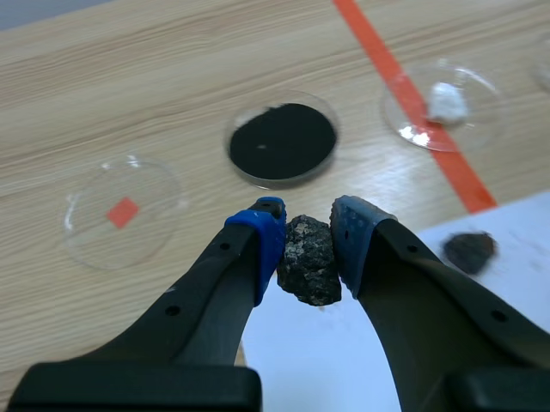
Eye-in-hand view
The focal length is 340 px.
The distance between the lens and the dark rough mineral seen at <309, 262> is 135 mm.
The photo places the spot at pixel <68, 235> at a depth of 247 mm.
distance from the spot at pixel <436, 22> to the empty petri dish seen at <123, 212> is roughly 323 mm
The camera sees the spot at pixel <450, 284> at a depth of 82 mm.
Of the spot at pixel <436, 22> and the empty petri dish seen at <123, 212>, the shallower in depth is the empty petri dish seen at <123, 212>.
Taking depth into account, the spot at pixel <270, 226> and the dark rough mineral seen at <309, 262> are 25 mm apart.
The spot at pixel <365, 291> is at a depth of 121 mm.
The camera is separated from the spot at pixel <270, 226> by 122 mm.
